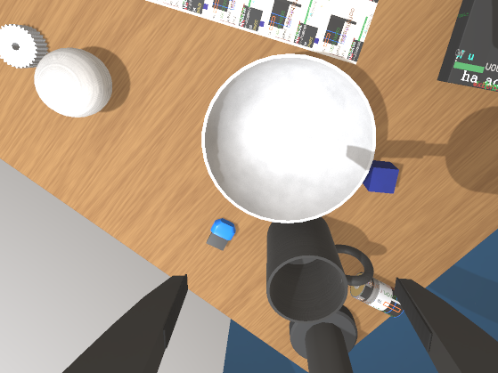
Relative to my fingers, the ball located at 73,82 is on my left.
Relative to my fingers, the cube located at 381,177 is on my right.
Relative to my fingers, the mug located at 308,278 is on my right.
